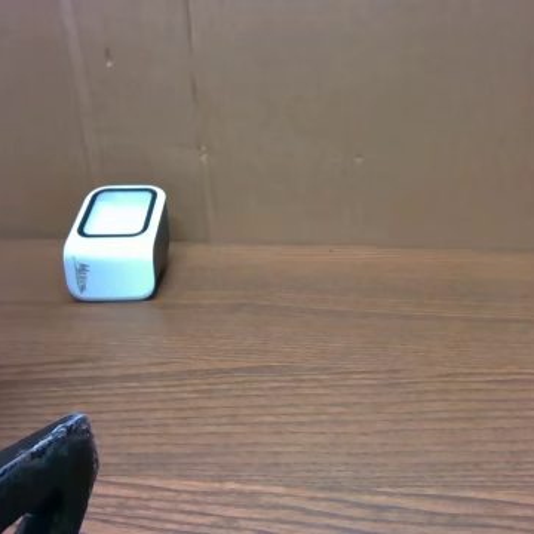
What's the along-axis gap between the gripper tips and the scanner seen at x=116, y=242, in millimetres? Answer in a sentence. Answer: Projected onto the approach axis, the distance from the fingertips to the scanner seen at x=116, y=242 comes to 379 millimetres.
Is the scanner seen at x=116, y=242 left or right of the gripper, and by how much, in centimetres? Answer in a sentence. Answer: Compared with the fingertips, the scanner seen at x=116, y=242 sits off to the side by 21.4 centimetres to the left.
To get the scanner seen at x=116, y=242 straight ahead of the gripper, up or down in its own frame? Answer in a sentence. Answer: To aim directly at the scanner seen at x=116, y=242, the end effector must shift, in its own frame, down.
